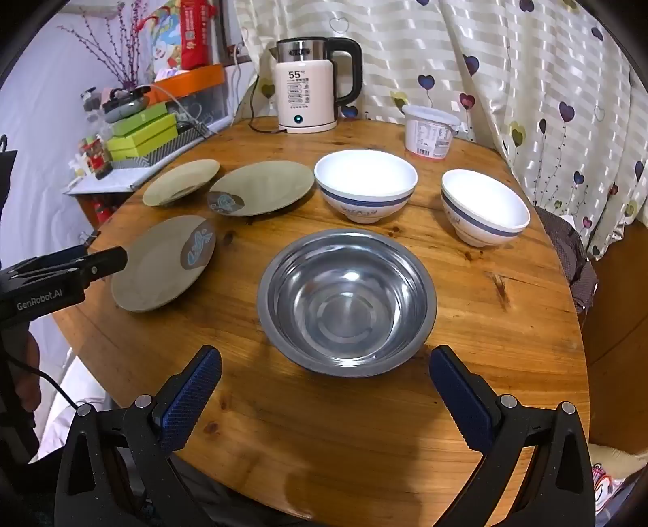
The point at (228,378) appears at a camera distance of 172 millimetres.
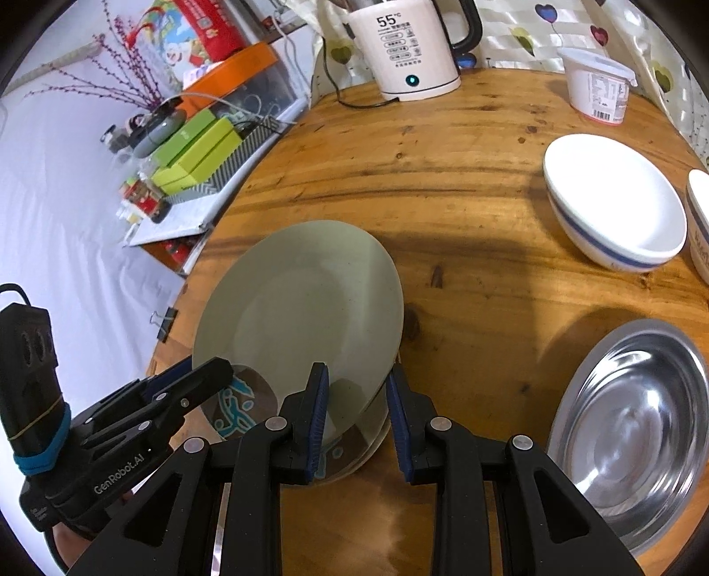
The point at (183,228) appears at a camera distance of 451 millimetres.
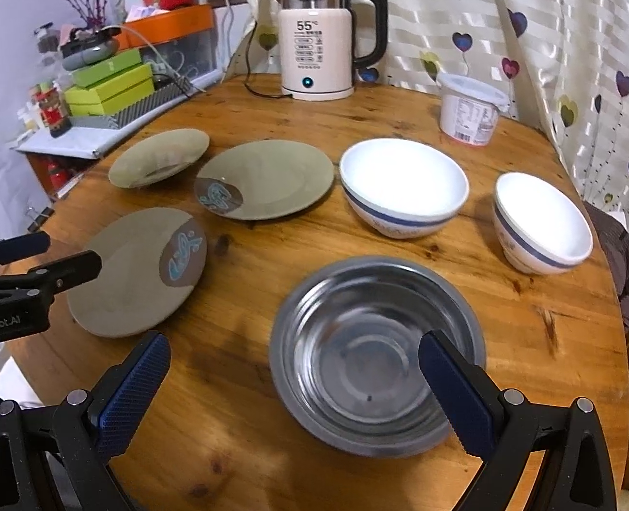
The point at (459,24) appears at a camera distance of 438 millimetres.
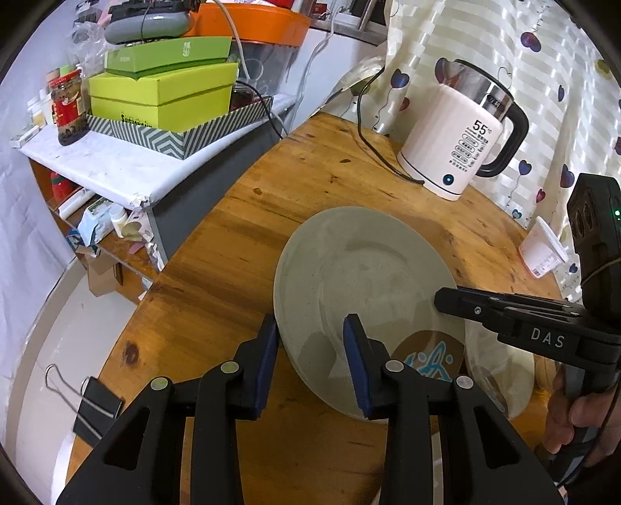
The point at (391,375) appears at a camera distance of 71 millimetres.
